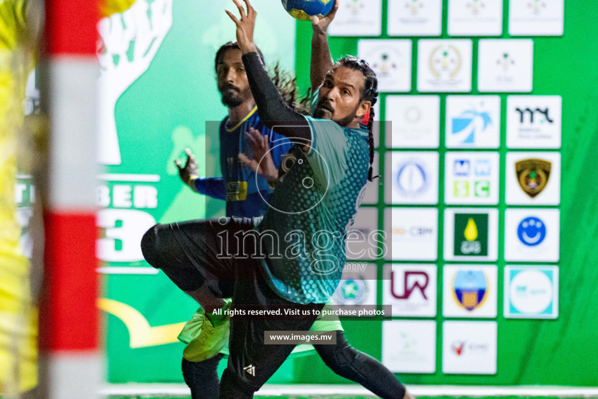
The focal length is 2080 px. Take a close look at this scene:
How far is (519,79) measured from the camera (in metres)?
14.7

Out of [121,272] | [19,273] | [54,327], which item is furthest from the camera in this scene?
[121,272]

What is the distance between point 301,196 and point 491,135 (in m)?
7.08

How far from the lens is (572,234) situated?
48.2ft

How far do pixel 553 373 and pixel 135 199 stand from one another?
319cm

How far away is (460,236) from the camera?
14678 millimetres

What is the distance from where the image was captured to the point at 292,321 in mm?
7759

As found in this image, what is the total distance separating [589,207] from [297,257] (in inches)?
290

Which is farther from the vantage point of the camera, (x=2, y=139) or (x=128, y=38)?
(x=128, y=38)

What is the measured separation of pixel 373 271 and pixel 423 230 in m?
0.46

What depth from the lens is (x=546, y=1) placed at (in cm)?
1467

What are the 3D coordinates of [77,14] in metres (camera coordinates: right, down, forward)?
(-0.38, -0.32, 3.58)

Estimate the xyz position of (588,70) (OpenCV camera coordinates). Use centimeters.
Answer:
(203, -91, 1462)

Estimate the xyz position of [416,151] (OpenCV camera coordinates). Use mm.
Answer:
(831, -340, 14718)

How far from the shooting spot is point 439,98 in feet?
48.3

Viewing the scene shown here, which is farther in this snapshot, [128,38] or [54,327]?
[128,38]

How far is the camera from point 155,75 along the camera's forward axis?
14155mm

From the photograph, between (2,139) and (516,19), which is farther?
(516,19)

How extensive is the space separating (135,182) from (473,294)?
100 inches

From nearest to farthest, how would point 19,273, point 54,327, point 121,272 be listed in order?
1. point 54,327
2. point 19,273
3. point 121,272

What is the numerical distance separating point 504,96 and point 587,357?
6.33 feet

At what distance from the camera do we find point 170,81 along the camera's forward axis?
14170mm

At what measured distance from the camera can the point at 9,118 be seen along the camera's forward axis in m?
5.38
